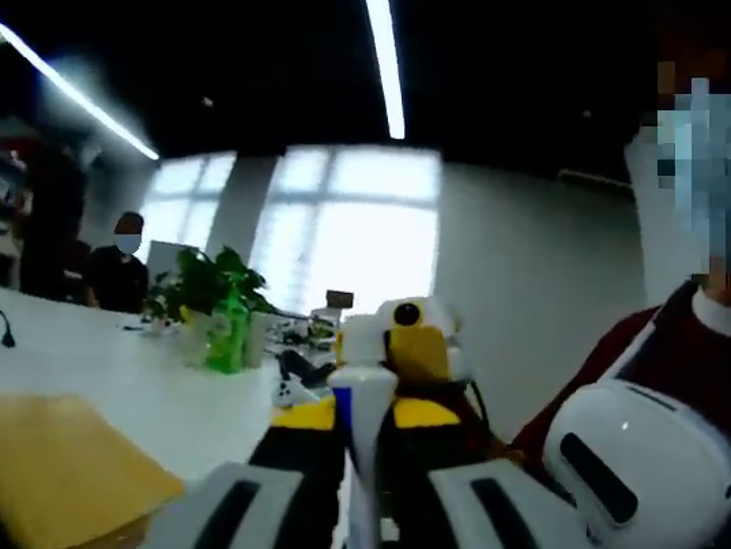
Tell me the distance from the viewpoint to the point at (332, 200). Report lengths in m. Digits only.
2.66
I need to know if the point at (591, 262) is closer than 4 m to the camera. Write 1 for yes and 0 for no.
1
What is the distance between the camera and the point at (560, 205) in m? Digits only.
2.22
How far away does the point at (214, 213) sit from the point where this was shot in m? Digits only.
2.91
